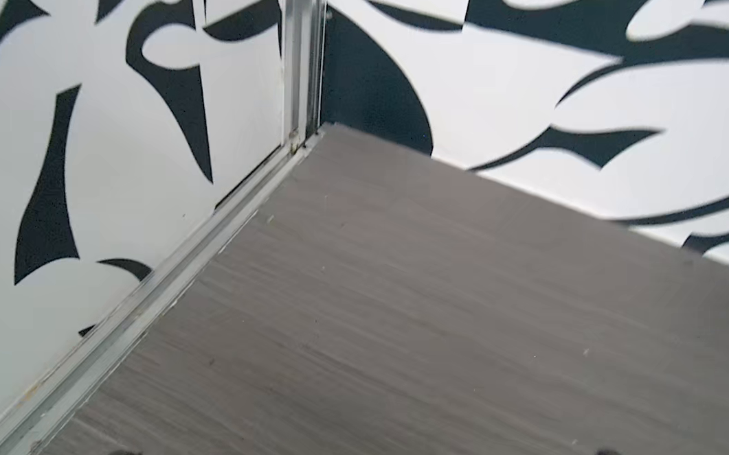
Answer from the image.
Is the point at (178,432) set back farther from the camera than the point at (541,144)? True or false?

false

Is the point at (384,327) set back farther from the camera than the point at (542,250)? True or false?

false

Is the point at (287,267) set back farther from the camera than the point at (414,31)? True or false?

false

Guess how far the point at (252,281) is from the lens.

34.0cm

